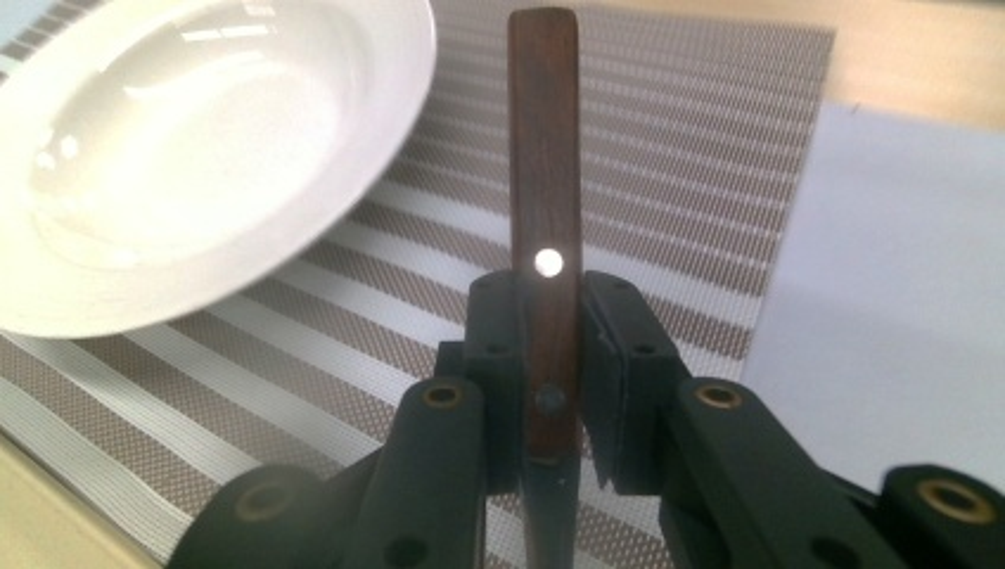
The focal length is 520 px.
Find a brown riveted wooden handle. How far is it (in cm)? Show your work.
Location: (541, 27)
Edge pixels: (514, 234), (580, 232)
Apparent size = sqrt((580 - 514)**2 + (234 - 232)**2) = 66 px
Physical size ~ 1.1 cm
Depth = focal length * physical size / apparent size = 520 * 1.1 / 66 = 8.7 cm
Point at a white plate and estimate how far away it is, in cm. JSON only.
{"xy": [207, 117], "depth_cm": 24.2}
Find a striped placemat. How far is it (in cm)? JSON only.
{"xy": [266, 380], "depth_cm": 17.6}
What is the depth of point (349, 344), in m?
0.177
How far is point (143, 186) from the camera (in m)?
0.227
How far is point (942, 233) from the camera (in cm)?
16.1
